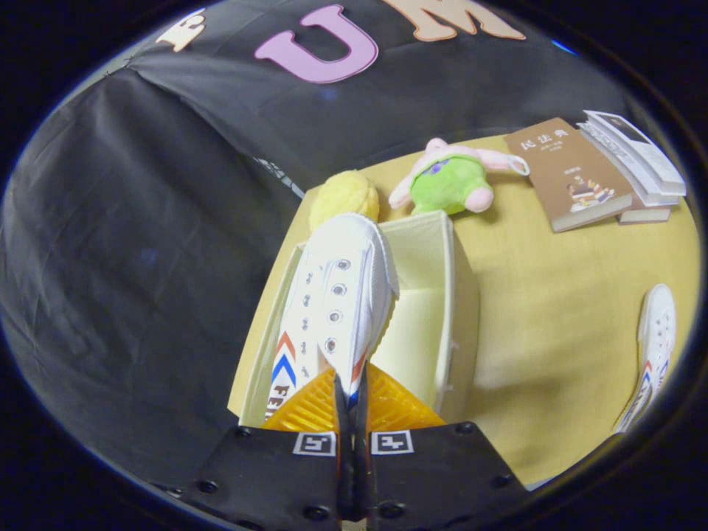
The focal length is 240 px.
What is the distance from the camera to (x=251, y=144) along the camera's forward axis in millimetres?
692

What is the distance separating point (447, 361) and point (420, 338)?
0.181 metres

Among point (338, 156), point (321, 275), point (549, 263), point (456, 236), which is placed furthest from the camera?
point (338, 156)

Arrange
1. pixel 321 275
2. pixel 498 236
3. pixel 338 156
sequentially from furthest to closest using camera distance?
pixel 338 156
pixel 498 236
pixel 321 275

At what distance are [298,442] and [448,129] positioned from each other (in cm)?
77.7

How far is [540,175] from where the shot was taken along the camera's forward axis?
28.5 cm

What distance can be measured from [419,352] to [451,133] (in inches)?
26.27

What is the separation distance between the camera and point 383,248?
5.87 inches

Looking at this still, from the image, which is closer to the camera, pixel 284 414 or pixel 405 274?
pixel 284 414

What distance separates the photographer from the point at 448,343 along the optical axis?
0.143 metres

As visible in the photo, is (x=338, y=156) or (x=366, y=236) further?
(x=338, y=156)

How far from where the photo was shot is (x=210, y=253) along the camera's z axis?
634mm

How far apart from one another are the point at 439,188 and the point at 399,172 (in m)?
0.274

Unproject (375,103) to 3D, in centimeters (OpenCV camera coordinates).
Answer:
(6.1, -52.1, 52.9)

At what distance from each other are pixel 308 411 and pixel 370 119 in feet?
2.464

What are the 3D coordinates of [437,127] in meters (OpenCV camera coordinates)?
(0.239, -0.460, 0.559)

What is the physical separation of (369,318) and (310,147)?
762mm

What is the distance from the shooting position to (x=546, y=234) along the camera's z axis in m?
0.280

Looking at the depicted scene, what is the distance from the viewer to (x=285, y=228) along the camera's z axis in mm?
856

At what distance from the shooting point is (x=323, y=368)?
0.409 feet

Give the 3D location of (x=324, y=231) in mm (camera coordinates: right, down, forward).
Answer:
(-22, -29, 176)

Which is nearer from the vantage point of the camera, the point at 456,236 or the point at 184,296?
the point at 456,236

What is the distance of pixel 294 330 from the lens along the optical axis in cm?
14.5
